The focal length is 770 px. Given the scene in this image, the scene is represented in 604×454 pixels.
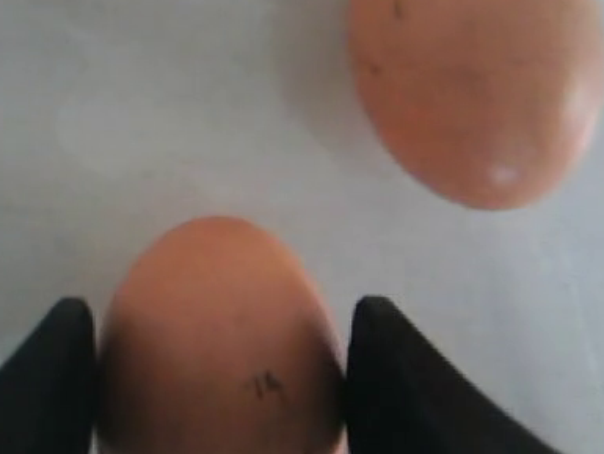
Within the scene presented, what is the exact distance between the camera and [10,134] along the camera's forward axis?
0.449ft

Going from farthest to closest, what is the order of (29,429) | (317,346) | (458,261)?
(458,261) → (317,346) → (29,429)

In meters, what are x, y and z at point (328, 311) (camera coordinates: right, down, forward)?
(0.005, 0.017, 0.165)

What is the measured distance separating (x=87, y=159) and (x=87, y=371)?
0.053 m

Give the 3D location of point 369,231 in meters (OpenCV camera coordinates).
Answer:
(0.014, 0.001, 0.164)

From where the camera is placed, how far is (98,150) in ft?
0.468

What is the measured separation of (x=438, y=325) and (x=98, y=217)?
0.077m

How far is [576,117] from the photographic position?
0.125 m

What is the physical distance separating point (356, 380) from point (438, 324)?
0.222ft

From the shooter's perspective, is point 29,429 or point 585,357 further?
point 585,357

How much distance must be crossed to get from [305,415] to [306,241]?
0.188 feet

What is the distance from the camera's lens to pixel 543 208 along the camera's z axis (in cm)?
17.7

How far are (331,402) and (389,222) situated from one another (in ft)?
0.198

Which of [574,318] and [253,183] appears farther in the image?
[574,318]

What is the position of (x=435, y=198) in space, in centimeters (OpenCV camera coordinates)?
(2.8, -0.6, 16.8)

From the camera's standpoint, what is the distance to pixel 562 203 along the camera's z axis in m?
0.178

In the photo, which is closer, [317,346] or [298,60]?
[317,346]

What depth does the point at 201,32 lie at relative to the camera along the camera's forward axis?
0.144m

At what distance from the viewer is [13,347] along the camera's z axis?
145 millimetres

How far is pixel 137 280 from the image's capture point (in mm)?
115

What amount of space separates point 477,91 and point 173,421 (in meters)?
0.066

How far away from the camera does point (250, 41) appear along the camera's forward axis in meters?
0.148

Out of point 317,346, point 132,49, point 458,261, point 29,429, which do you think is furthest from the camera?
point 458,261
